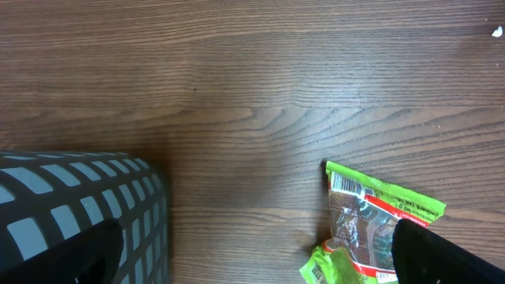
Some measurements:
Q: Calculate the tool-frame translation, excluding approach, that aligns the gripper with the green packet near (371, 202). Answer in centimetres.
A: right: 12.6, down: 10.5
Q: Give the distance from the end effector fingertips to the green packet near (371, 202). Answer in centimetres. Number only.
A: 22.0
